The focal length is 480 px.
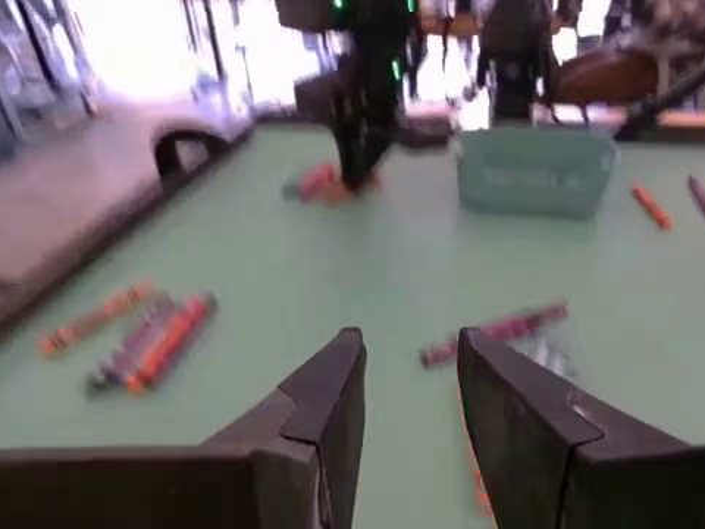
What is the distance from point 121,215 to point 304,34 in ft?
0.859

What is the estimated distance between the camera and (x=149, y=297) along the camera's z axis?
39.9 cm

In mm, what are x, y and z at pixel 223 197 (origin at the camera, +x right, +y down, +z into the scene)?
(-149, -77, 557)

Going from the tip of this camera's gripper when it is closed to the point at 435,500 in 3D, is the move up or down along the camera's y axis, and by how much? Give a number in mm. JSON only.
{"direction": "down", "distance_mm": 101}

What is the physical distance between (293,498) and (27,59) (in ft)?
14.825

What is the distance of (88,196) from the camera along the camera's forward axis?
2.617 meters

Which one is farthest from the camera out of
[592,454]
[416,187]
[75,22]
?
[75,22]

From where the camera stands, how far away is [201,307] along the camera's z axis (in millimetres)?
375

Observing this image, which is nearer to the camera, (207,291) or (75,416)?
(75,416)

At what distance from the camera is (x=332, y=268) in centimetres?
42.5

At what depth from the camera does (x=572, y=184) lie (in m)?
0.458

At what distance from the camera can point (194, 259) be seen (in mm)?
448

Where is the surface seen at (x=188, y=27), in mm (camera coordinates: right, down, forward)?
(-1291, -1873, 3792)

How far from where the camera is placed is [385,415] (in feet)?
0.946

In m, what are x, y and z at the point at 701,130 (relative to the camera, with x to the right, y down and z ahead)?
(0.470, -0.181, 0.622)

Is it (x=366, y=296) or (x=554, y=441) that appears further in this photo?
(x=366, y=296)

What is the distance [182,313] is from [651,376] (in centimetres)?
33.1

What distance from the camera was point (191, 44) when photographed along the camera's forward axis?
3860 millimetres

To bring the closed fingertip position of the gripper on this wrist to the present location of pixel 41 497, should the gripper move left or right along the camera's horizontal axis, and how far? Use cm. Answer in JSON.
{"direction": "left", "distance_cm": 3.8}

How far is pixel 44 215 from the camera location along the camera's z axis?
243.0 cm

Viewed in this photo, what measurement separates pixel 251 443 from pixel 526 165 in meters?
0.492

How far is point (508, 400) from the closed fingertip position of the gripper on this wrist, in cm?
3.6

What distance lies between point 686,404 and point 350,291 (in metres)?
0.242

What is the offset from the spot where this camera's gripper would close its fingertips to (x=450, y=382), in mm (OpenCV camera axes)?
(50, 56, 197)

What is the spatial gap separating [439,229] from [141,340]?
0.284 meters

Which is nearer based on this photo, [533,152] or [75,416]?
[75,416]

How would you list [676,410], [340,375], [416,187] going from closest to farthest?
[340,375]
[676,410]
[416,187]
